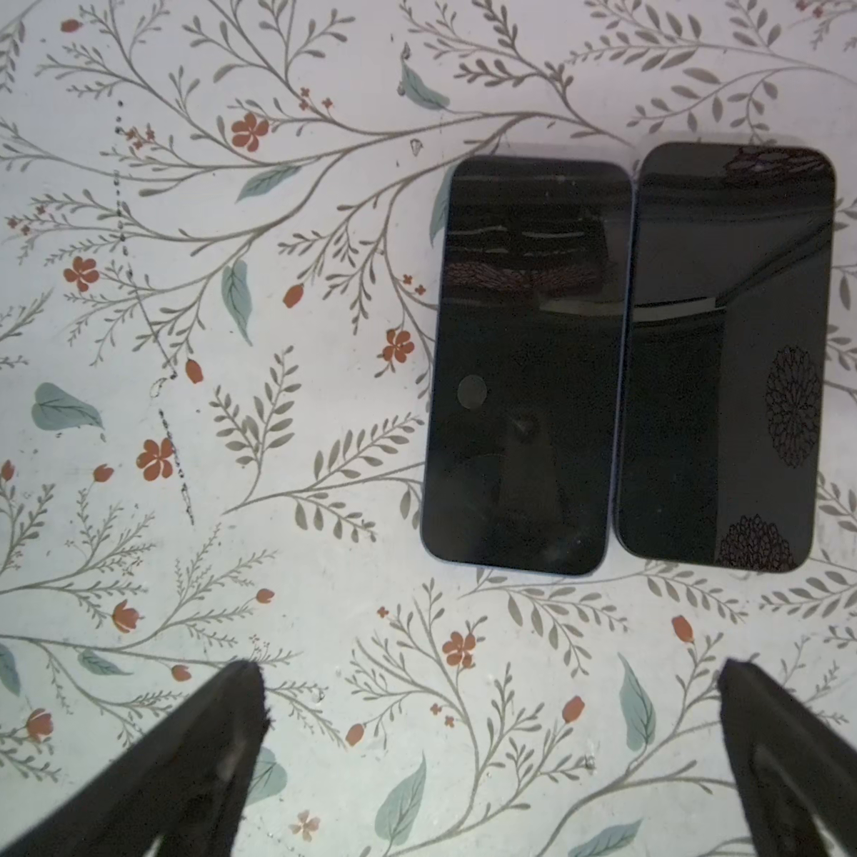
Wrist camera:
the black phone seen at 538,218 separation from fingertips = 155 mm
